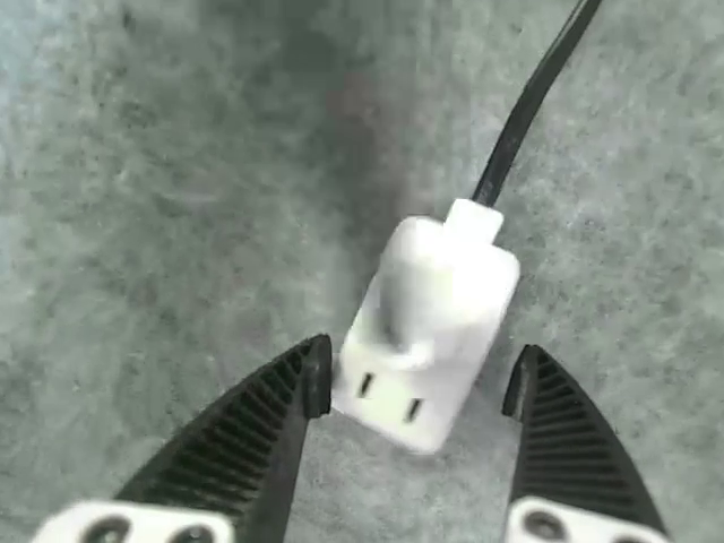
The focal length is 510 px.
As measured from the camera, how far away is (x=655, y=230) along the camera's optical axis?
130 mm

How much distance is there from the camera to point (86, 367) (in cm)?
13.9

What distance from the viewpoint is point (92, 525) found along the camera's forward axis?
0.230 ft

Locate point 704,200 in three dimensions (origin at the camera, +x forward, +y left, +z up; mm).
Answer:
(128, -86, 16)

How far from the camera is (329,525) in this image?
14.4 centimetres

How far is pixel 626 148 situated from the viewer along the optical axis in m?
0.129

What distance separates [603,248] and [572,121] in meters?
0.033

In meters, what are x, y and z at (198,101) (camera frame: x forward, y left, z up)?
(0.130, 0.040, 0.042)

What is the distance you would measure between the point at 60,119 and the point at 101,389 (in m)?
0.072

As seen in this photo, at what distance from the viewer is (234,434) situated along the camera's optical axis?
0.309 ft

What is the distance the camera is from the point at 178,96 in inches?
5.10

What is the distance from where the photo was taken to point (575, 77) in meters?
0.127

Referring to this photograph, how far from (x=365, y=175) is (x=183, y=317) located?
61 mm

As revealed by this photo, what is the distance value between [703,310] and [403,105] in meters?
0.091

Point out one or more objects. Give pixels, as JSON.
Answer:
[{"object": "outlet socket", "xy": [436, 329]}]
